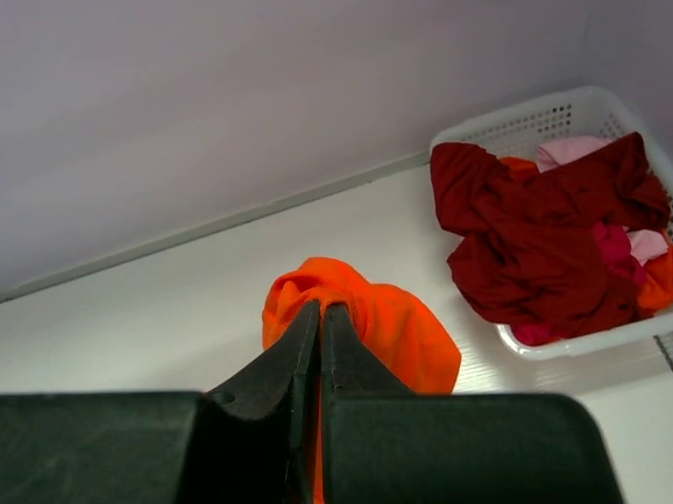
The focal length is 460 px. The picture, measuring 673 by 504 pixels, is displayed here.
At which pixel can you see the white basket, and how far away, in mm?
(514, 126), 681 mm

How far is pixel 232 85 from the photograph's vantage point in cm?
62.4

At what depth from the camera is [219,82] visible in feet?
2.017

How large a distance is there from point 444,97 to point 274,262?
0.381m

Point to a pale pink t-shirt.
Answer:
[572, 148]

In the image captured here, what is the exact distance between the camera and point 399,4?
0.571 metres

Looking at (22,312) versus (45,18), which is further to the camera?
(22,312)

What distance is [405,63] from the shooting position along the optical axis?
0.650m

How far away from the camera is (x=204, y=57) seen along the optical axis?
0.580m

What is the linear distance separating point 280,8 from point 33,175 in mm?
443

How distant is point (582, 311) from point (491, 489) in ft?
1.755

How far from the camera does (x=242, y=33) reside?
0.563m

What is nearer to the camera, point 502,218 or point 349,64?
point 502,218

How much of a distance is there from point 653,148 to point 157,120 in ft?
2.170

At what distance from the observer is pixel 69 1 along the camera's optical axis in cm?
49.3

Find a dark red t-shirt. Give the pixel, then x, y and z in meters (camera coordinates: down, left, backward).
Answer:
(548,236), at (-0.017, -0.243, -0.523)

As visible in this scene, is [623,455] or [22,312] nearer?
[623,455]

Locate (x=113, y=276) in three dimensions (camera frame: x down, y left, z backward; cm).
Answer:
(4.5, 41.4, -85.4)

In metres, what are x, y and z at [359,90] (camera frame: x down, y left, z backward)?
(-0.237, -0.033, -0.673)

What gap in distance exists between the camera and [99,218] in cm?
78.7
